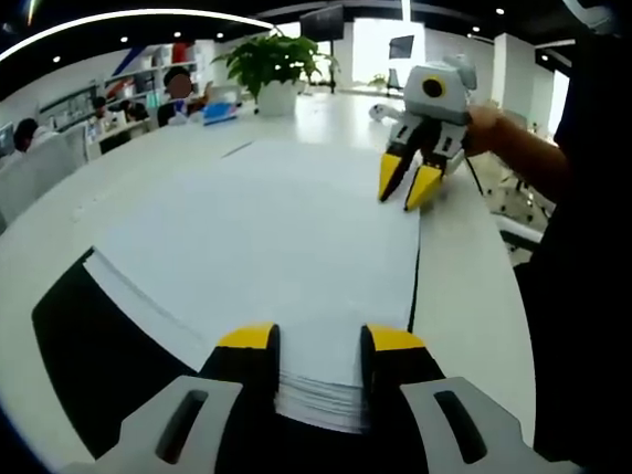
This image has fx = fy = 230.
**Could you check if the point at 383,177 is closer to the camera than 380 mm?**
Yes.

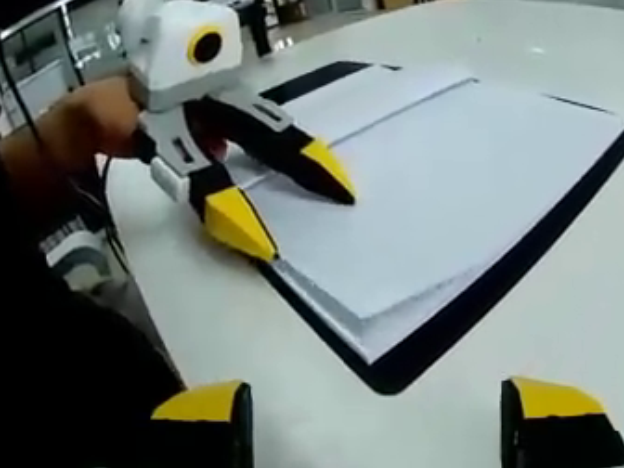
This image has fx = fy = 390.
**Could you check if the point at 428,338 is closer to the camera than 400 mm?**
Yes.

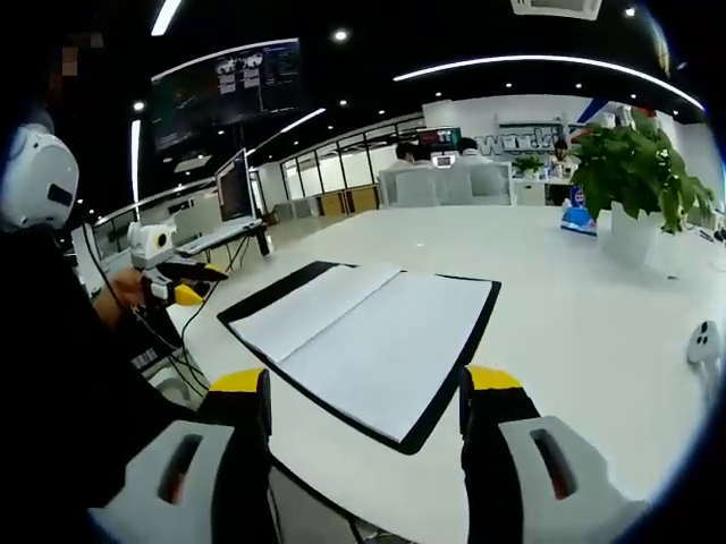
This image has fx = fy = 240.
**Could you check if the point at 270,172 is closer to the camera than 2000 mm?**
No.

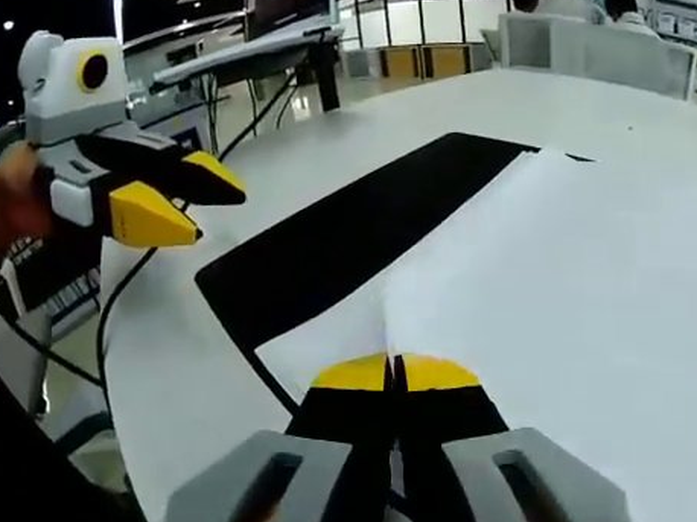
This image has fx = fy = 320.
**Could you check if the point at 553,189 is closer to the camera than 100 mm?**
No.

